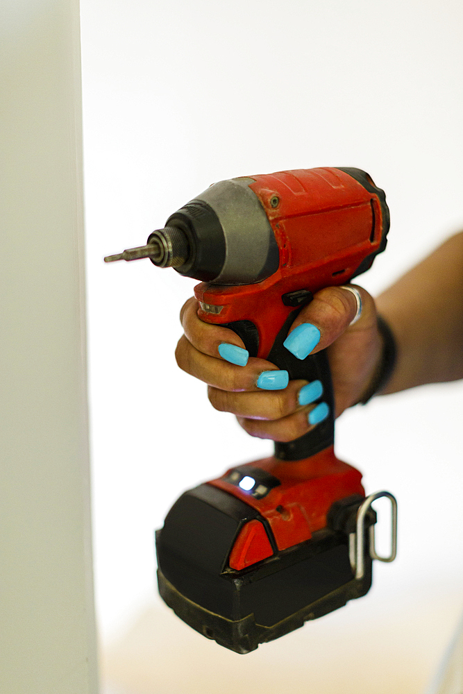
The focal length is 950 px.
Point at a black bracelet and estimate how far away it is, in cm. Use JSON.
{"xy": [384, 361], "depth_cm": 53.6}
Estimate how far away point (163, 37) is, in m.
0.488
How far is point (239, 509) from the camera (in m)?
0.428
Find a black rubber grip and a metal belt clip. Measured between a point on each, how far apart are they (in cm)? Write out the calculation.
Black rubber grip: at (310, 375), depth ~ 44.8 cm
Metal belt clip: at (361, 534), depth ~ 44.8 cm
Gap in the image plane ~ 7.9 cm
Depth gap = 44.8 - 44.8 = 0.0 cm
Straight-line distance = sqrt(gap in the image plane**2 + depth gap**2) = sqrt(7.9**2 + 0.0**2) = 7.9 cm
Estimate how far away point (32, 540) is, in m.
0.388
